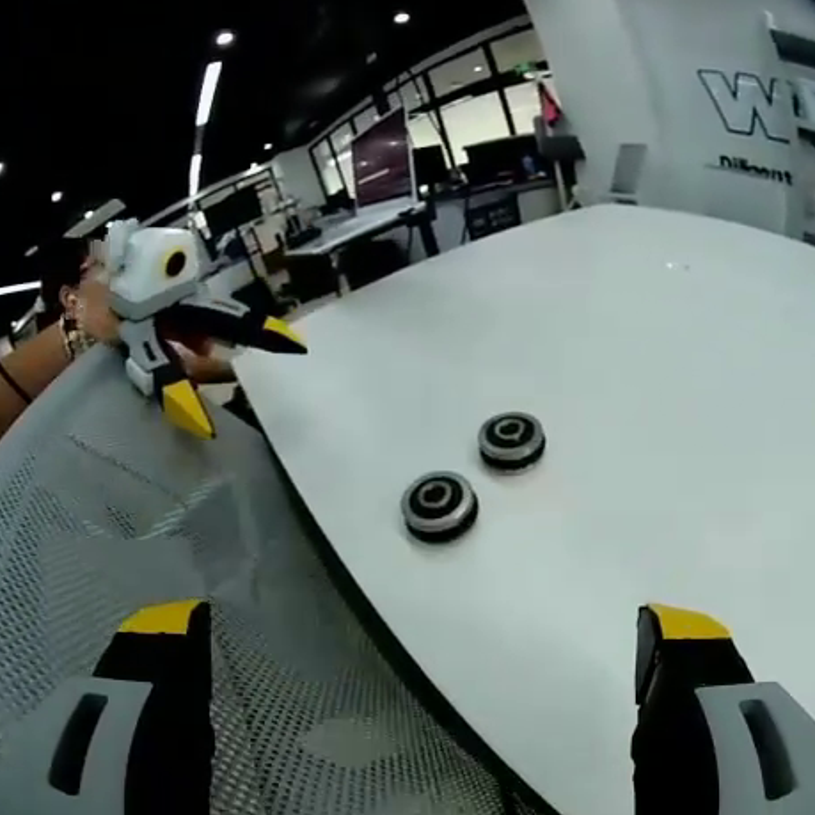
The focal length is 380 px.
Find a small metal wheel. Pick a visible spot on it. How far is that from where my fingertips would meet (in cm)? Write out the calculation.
Where the fingertips would meet: at (436, 596), depth ≈ 12.5 cm
Small metal wheel: at (439, 503), depth ≈ 20.2 cm
Forward = object depth - fingertip depth = 20.2 - 12.5 = 7.7 cm
Right of the fingertips ≈ 0.4 cm
Down from the fingertips ≈ -1.9 cm
Distance = sqrt(forward^2 + right^2 + down^2) = sqrt(7.7^2 + 0.4^2 + (-1.9)^2) = 7.9 cm
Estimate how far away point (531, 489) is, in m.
0.216
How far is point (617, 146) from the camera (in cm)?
147.0
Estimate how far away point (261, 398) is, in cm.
41.1
